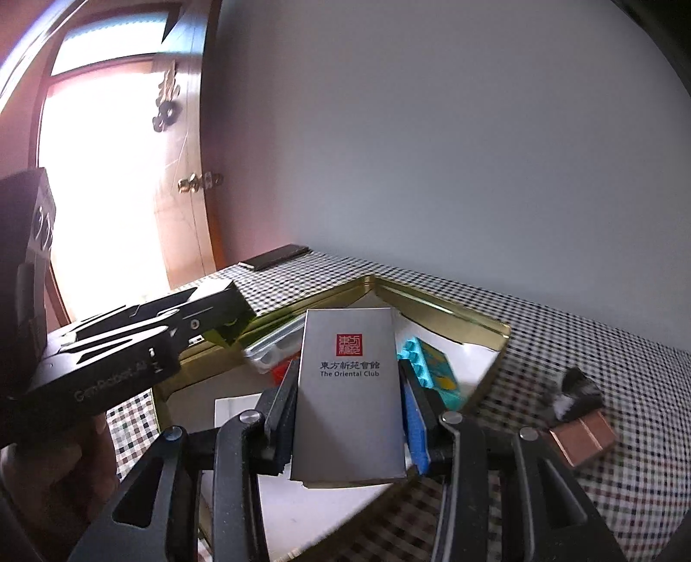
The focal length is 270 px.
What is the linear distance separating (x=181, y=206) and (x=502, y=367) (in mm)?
1084

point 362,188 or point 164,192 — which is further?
point 164,192

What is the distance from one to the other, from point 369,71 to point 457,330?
0.507 m

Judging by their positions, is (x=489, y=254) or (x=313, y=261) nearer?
(x=489, y=254)

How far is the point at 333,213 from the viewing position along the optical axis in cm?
58.3

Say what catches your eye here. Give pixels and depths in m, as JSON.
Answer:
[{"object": "grey Oriental Club box", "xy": [350, 389], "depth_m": 0.094}, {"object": "teal brick", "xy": [432, 374], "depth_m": 0.177}]

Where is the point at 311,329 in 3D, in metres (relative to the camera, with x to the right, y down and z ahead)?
(-0.016, 0.014, 0.111)

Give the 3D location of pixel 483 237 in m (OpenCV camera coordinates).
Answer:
(0.229, -0.101, 0.402)

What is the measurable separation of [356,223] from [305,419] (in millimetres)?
513

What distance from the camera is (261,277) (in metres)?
0.479

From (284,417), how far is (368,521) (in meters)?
0.112

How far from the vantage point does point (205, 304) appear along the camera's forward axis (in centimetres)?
12.9

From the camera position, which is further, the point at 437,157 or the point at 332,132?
the point at 332,132

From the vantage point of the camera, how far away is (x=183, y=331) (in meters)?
0.093

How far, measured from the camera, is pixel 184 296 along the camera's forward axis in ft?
0.536

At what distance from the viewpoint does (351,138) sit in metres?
0.482

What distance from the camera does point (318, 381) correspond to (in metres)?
0.097

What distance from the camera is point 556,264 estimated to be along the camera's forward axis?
33.2cm
